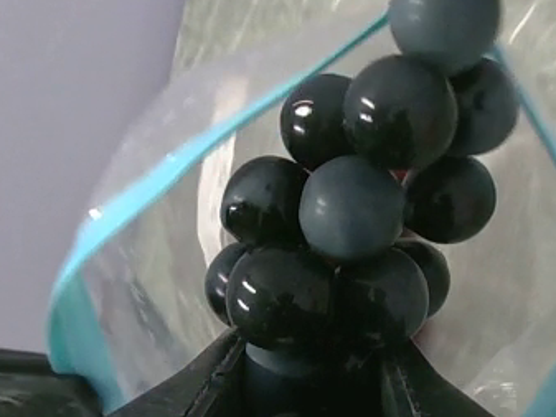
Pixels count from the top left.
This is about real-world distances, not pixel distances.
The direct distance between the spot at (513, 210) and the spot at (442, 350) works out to 8.5 cm.
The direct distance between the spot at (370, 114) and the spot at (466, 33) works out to 2.4 cm.
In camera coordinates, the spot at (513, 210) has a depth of 30.3 cm.
